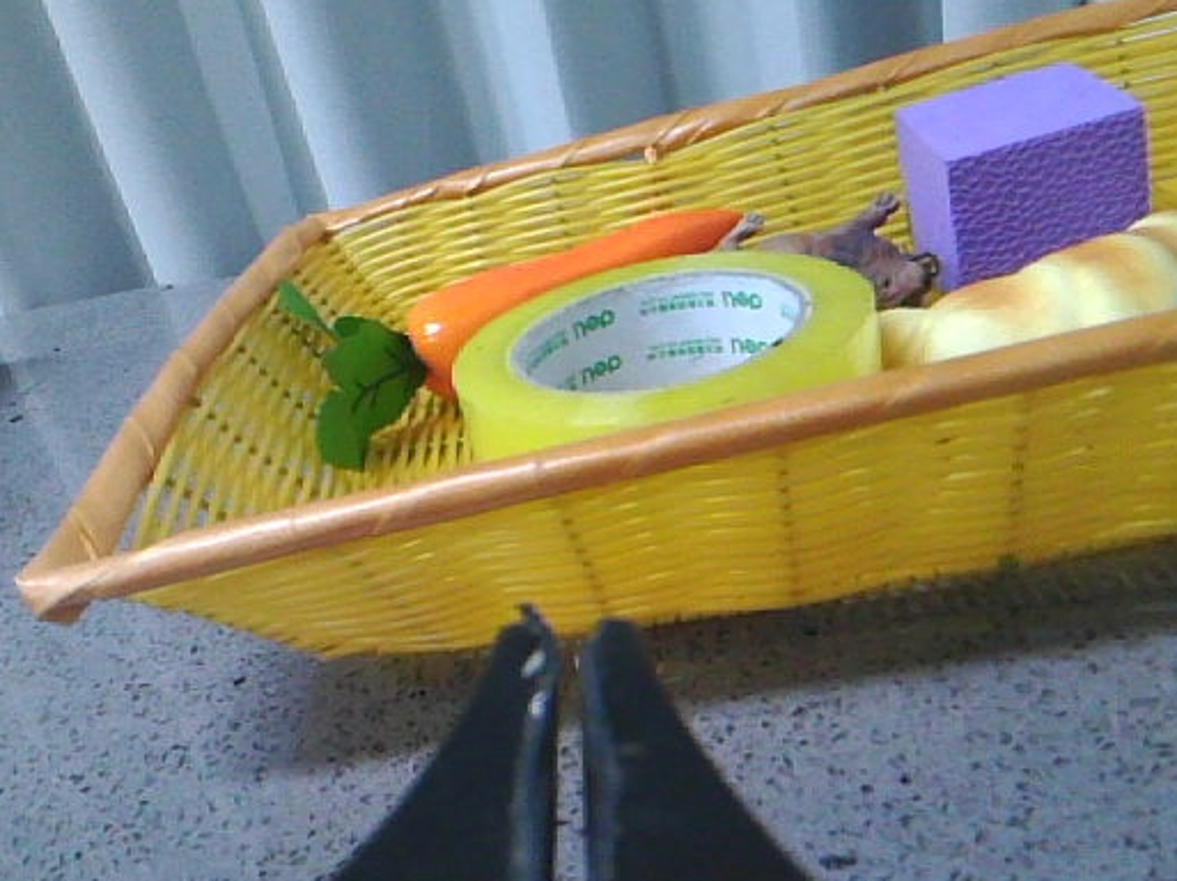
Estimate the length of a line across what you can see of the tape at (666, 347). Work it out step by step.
Actual size ≈ 10.9 cm
Edge pixels: (456, 387), (870, 295)
Size in pixels = √((870 - 456)² + (387 - 295)²) = 424 px
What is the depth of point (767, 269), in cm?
31.9
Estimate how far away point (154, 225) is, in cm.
72.8
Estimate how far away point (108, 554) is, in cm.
25.3
